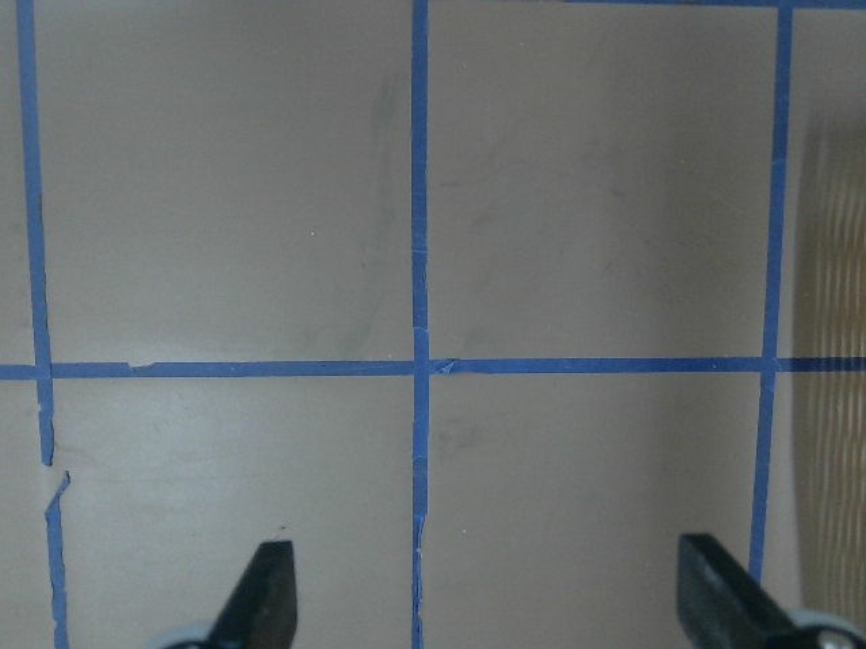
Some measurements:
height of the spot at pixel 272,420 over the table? Its height is 0.0 cm.
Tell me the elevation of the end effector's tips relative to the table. I'd estimate 26.3 cm.
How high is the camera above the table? The camera is at 41.3 cm.
